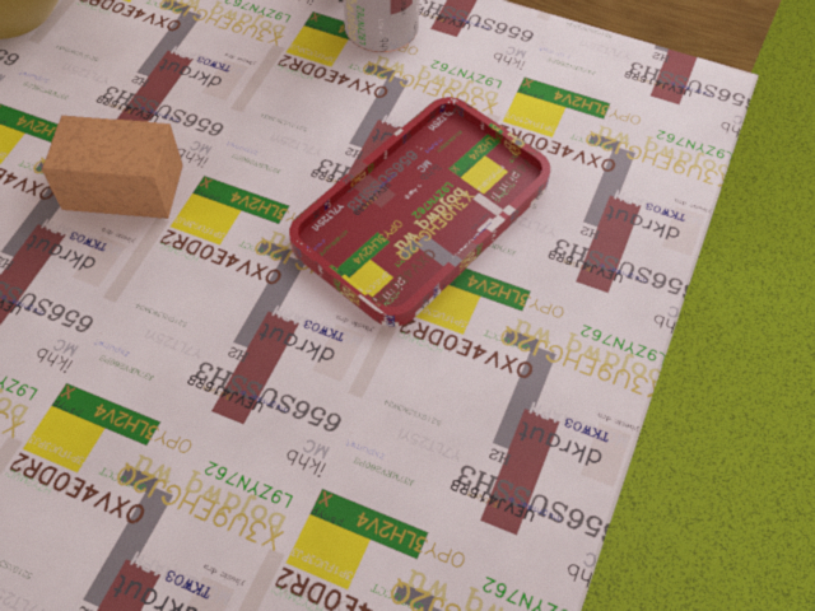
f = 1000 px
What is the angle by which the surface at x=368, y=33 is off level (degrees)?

90 degrees

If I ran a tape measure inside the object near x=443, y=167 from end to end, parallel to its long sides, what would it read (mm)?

147 mm

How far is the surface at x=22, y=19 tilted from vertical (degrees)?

31 degrees

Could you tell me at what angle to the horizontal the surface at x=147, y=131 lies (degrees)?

0 degrees

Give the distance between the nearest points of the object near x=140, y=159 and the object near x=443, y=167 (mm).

81 mm

